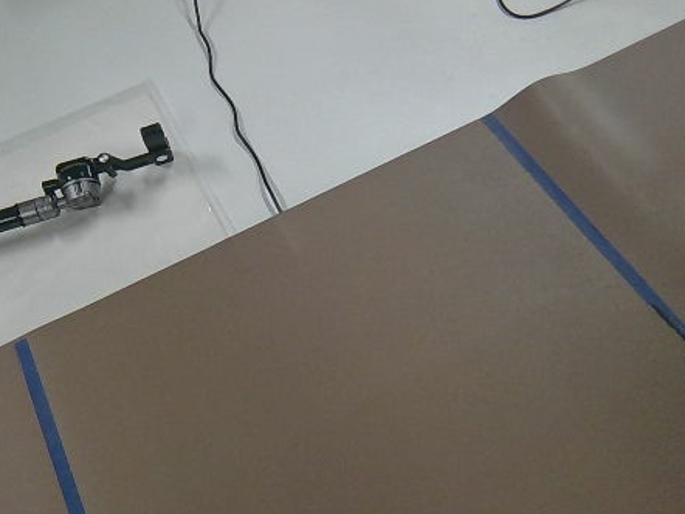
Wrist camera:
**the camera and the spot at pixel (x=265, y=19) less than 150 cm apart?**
Yes

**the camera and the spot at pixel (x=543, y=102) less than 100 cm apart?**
Yes

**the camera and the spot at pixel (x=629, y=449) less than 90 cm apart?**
Yes

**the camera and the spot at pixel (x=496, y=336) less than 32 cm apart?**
No

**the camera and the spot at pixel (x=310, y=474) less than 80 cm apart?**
Yes

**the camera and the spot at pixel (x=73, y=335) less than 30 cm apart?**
No

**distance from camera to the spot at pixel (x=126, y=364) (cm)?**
49.9 cm

